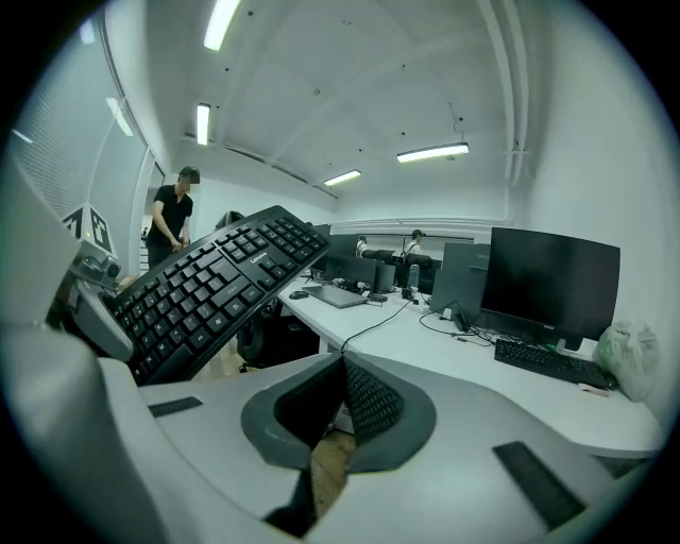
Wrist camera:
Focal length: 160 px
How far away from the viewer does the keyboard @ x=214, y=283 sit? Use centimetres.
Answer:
The keyboard @ x=214, y=283 sits about 15.8 cm away.
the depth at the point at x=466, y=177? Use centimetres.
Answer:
About 247.4 cm.
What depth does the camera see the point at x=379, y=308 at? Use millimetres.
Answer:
Somewhere near 829 mm.
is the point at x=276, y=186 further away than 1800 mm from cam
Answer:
yes
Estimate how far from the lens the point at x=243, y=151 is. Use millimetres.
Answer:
Close to 2923 mm.
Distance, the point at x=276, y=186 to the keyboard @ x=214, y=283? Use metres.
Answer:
I get 4.639 m.
